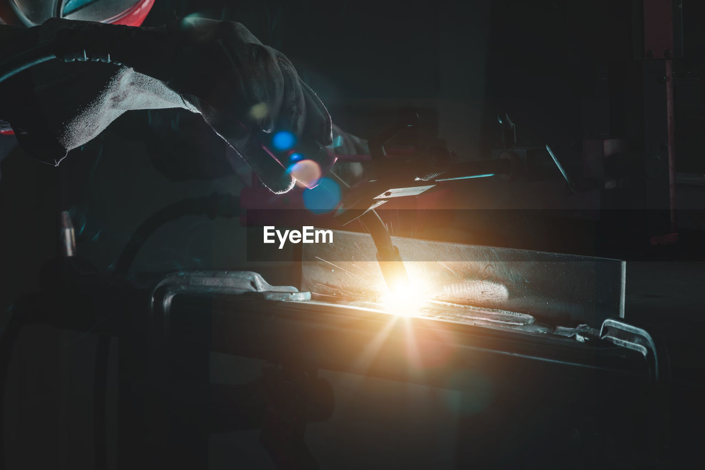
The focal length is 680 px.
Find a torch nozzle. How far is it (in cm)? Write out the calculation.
Location: (393, 270)
Endpoints: (391, 245), (400, 289)
Size in the image = √((400 − 391)² + (289 − 245)²) = 45 px
Actual size ≈ 3.9 cm
Distance from the camera = focal length × actual size ÷ size in the image = 680 × 3.9 ÷ 45 = 58.9 cm
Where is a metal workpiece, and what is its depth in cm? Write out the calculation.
Location: (471, 279)
Endpoints: (304, 265), (623, 293)
Size in the image = √((623 − 304)² + (293 − 265)²) = 320 px
Actual size ≈ 29.5 cm
Distance from the camera = focal length × actual size ÷ size in the image = 680 × 29.5 ÷ 320 = 62.7 cm
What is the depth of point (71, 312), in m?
0.654
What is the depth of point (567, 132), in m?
0.503
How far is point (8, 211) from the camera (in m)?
0.776
